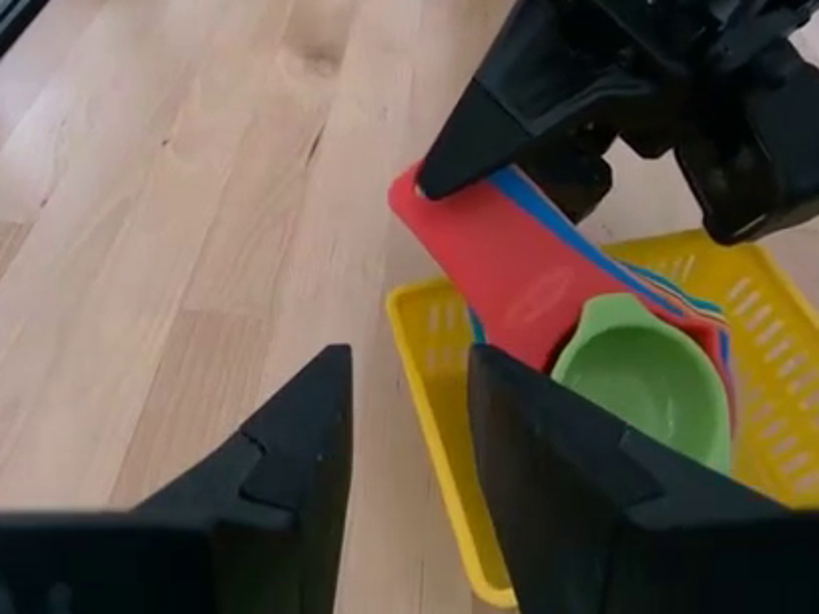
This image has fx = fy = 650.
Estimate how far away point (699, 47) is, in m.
0.19
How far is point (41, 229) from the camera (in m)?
0.33
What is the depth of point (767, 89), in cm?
20.3
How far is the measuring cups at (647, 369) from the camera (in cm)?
17.1
